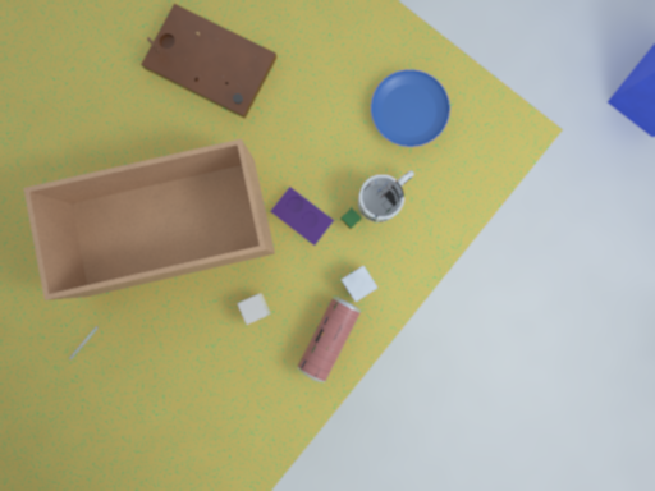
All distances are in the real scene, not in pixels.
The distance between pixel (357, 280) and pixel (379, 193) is 160 millimetres.
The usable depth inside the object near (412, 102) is 14 millimetres.
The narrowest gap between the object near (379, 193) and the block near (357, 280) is 79 millimetres.
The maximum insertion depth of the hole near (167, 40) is 12 millimetres.
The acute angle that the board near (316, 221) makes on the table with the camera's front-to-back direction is 49°.
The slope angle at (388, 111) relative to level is 2°.
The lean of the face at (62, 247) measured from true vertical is 0°.
